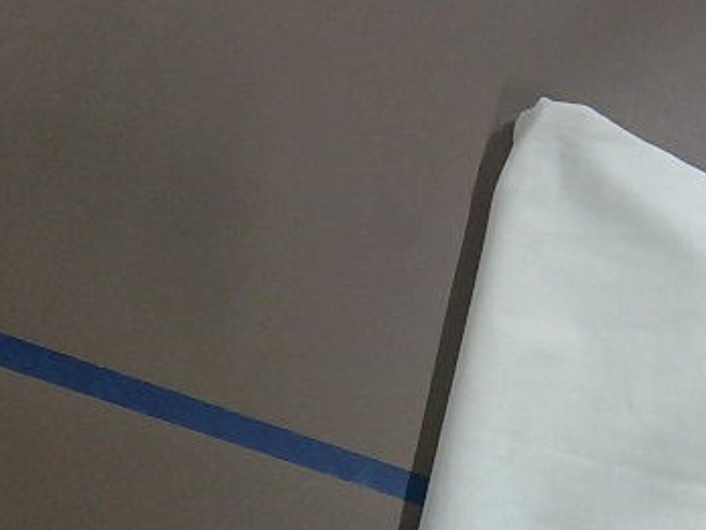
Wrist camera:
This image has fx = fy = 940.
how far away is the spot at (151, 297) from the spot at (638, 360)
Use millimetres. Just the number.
181
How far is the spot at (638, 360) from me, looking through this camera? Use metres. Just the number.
0.354
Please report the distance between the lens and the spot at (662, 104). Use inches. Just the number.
15.2
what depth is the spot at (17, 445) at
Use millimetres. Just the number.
296
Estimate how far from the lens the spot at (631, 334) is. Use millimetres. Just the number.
356
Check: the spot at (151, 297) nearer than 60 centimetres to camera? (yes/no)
yes
